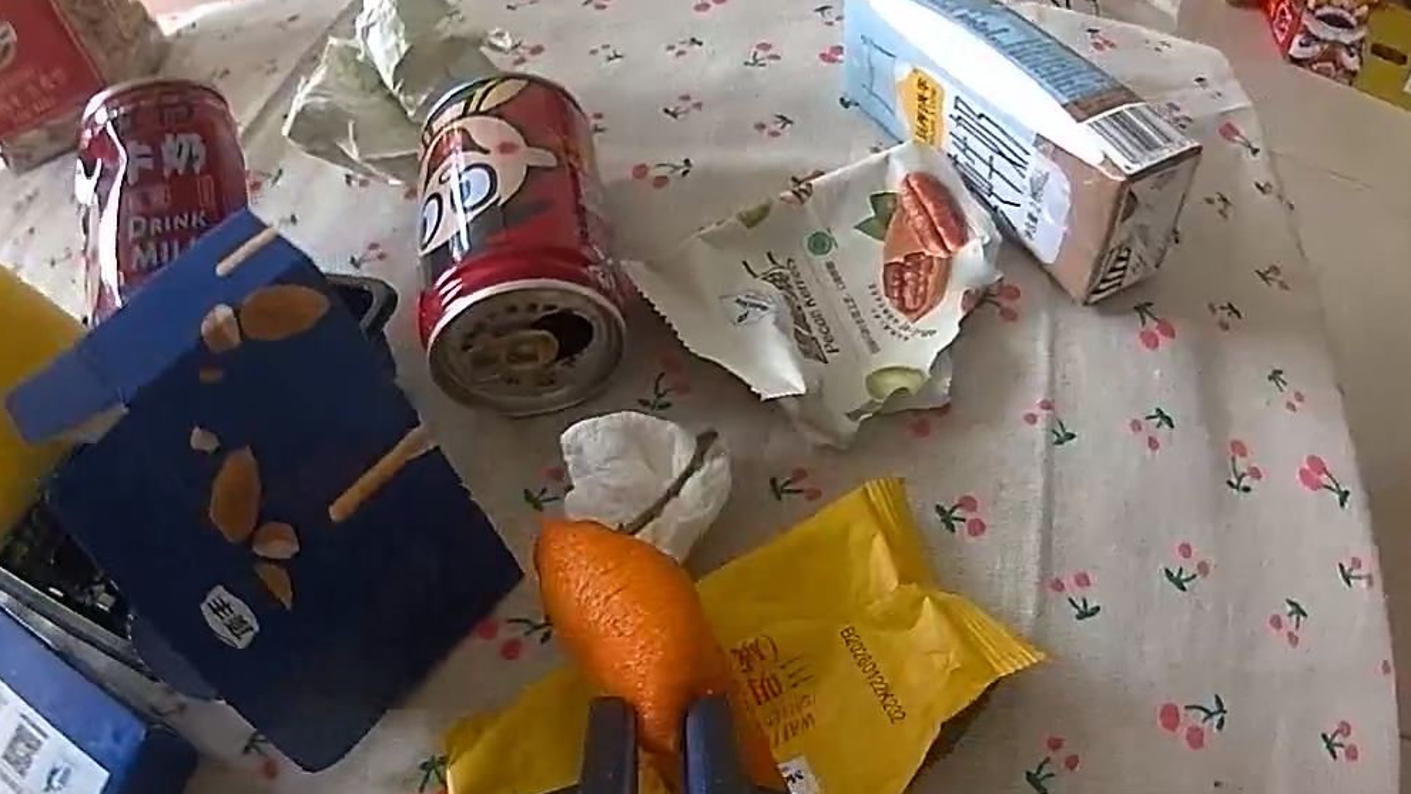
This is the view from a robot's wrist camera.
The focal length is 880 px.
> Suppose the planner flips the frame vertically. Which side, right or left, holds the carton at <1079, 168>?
Right.
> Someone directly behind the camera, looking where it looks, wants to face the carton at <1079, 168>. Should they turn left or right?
Right.
